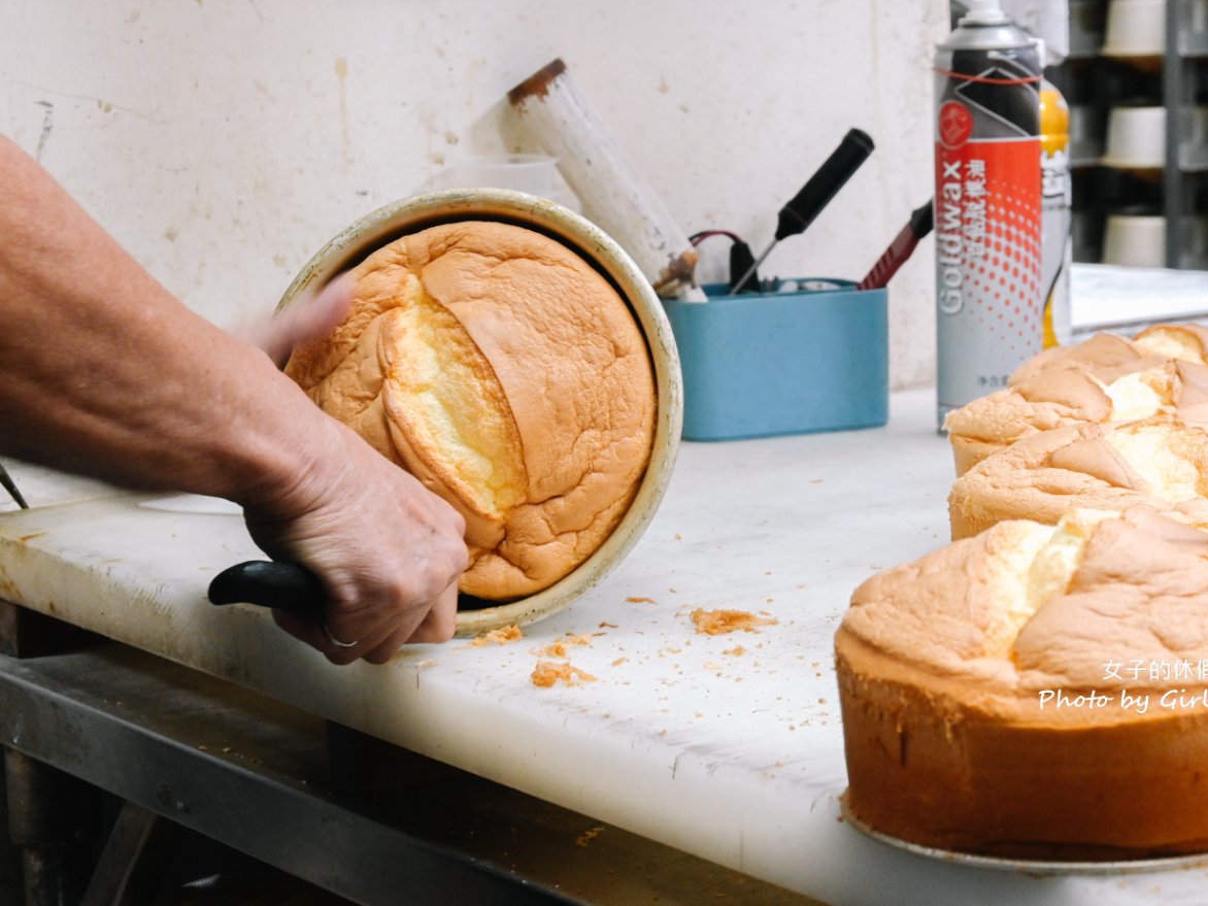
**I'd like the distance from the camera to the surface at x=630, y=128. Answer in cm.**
It's about 172 centimeters away.

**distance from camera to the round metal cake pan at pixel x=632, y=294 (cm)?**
Roughly 117 centimeters.

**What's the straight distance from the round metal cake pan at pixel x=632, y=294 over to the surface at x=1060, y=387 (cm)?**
They're about 24 centimeters apart.

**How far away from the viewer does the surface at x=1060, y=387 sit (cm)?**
Close to 128 centimeters.

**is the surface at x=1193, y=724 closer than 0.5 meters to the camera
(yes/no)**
No

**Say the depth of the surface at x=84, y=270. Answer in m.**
The camera is 0.95 meters from the surface at x=84, y=270.

